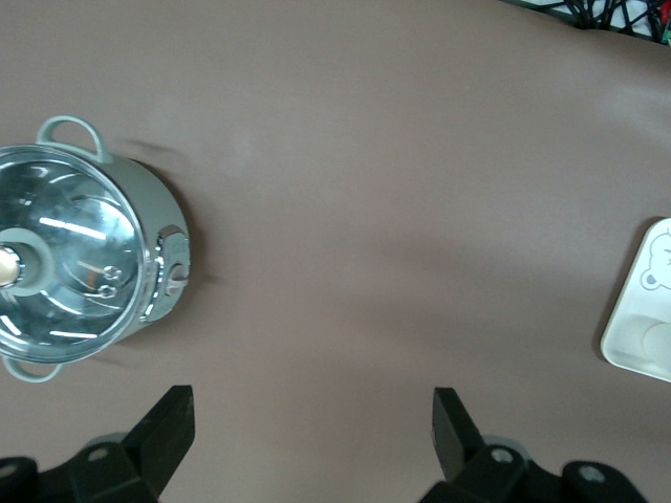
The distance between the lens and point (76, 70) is 54.3 cm.
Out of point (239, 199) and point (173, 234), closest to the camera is point (173, 234).
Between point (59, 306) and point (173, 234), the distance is 18.4 cm.
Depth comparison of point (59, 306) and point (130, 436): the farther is point (59, 306).
